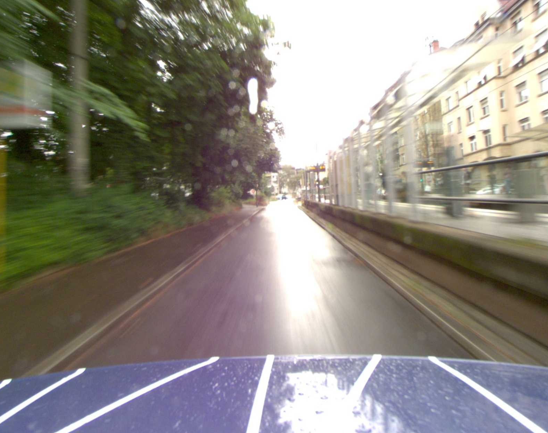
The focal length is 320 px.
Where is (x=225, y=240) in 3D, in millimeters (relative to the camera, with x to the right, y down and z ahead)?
(-1703, 802, 11051)

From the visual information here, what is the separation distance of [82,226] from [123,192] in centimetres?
370

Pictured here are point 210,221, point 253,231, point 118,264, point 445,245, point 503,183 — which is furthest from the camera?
point 210,221

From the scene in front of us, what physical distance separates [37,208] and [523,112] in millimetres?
36590

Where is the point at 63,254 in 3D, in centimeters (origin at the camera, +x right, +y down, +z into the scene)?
(-423, 74, 633)

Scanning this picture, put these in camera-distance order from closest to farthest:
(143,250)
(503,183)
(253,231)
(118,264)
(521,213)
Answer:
(521,213) → (503,183) → (118,264) → (143,250) → (253,231)

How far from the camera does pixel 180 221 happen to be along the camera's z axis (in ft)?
46.8

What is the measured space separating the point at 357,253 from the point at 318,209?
10703 millimetres

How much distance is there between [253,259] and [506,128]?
34087 millimetres

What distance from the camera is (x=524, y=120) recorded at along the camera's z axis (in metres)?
28.6

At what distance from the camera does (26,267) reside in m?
5.31

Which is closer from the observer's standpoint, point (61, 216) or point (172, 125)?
point (61, 216)

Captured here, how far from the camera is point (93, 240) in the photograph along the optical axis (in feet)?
25.0

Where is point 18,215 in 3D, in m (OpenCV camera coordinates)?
(-5.11, -0.03, 6.26)

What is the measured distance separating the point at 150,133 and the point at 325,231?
25.7ft

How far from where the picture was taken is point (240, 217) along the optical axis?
20696 millimetres

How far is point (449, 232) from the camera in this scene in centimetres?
554

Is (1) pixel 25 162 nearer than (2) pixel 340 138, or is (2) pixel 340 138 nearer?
(2) pixel 340 138

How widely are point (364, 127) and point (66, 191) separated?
8.42 metres

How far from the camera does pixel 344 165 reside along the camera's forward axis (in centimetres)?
1156

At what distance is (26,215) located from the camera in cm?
651

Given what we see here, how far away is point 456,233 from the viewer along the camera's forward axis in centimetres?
557

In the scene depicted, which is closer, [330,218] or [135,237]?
[135,237]
